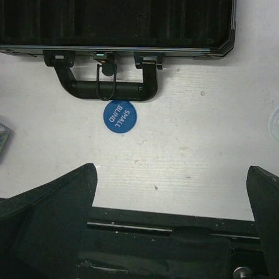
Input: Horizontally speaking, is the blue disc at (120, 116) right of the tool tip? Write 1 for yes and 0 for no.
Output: 0
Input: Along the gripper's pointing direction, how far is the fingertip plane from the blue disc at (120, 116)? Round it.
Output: 18 centimeters
